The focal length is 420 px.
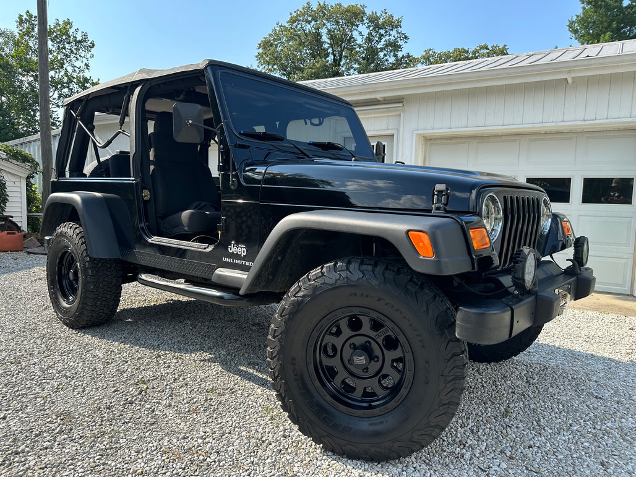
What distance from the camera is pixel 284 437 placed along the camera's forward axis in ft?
7.36

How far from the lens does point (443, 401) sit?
1.84 metres

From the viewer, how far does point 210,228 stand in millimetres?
3296

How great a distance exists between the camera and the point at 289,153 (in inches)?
116

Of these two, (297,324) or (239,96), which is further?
(239,96)

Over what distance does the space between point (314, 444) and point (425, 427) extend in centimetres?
64

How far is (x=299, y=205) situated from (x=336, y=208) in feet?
0.82

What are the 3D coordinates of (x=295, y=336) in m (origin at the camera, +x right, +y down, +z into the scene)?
(-0.12, 0.50, 2.13)

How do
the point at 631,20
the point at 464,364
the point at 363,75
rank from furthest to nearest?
the point at 631,20 → the point at 363,75 → the point at 464,364

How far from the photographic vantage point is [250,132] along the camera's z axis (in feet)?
9.25

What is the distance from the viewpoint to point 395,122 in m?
7.38

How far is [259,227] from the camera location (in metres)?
2.58

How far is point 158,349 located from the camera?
11.3 feet

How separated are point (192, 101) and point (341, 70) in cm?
3047

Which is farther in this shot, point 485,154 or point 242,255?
point 485,154

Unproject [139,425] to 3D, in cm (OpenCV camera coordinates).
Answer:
(-98, 103, 230)

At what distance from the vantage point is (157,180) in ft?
11.7

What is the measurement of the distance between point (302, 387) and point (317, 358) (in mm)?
164

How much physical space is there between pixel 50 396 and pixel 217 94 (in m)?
2.19

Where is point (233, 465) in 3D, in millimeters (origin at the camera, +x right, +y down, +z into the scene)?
(-405, 1088, 1997)

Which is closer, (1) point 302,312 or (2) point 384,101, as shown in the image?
(1) point 302,312

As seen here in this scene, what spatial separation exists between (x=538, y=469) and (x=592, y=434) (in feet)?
2.02

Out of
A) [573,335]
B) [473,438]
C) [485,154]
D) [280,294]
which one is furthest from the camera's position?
[485,154]
